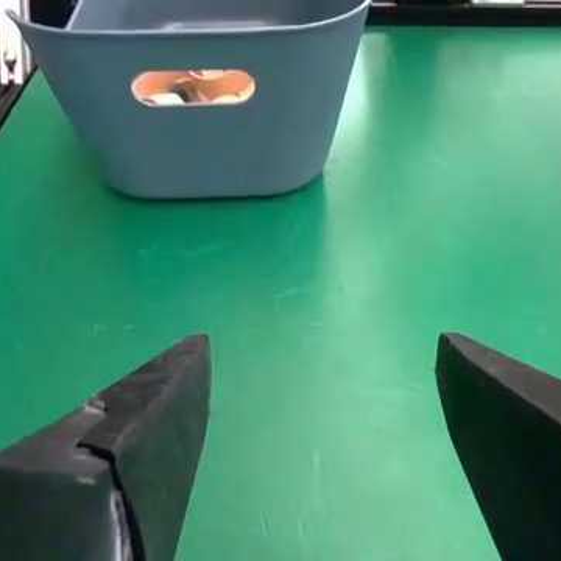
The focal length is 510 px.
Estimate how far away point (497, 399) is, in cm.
8.1
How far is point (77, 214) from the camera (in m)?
0.326
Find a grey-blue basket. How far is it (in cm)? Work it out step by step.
Position in the image: (246, 148)
Edge pixels: (58, 98), (343, 98)
Apparent span = 343 - 58 = 285 px
Actual span ~ 15.5 cm
Distance from the camera = focal length * actual span / apparent span = 510 * 15.5 / 285 = 27.7 cm
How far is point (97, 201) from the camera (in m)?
0.333
